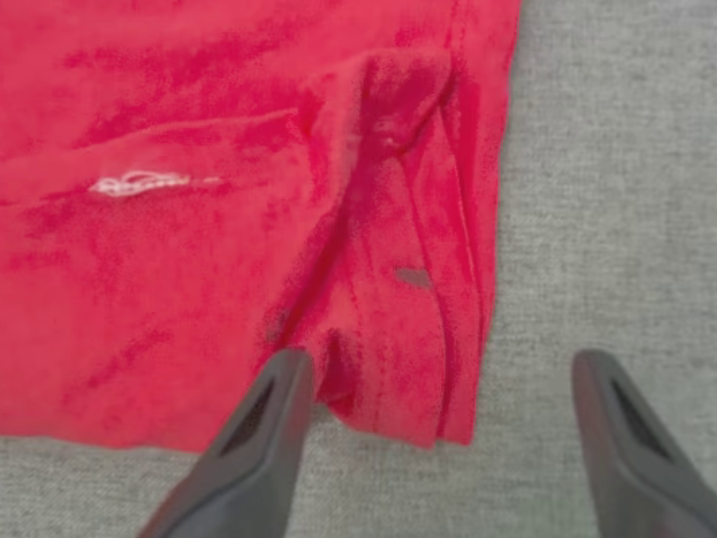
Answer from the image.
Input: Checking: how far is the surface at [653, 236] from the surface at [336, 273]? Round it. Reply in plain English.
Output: Somewhere around 7cm.
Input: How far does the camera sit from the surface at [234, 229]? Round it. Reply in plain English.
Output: About 15cm.
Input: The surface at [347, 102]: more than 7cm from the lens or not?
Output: Yes.
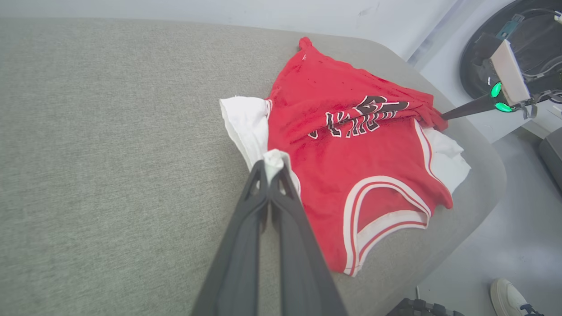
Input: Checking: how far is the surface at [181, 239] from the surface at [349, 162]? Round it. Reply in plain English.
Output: Somewhere around 21cm.
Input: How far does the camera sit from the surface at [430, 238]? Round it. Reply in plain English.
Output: About 28cm.
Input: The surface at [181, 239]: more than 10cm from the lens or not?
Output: Yes.
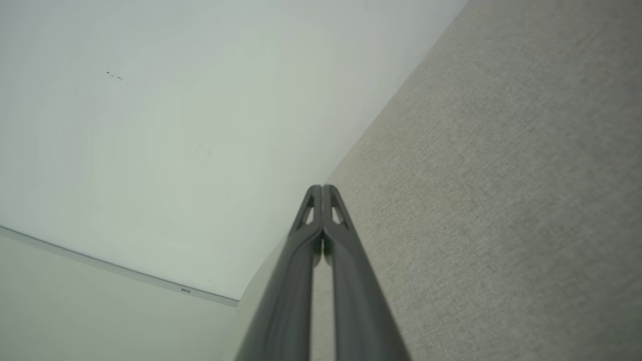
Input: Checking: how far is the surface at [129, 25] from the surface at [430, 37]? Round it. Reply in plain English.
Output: Somewhere around 61cm.
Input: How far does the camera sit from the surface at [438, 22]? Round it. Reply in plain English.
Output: About 47cm.
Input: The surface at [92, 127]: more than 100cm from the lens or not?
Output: No.
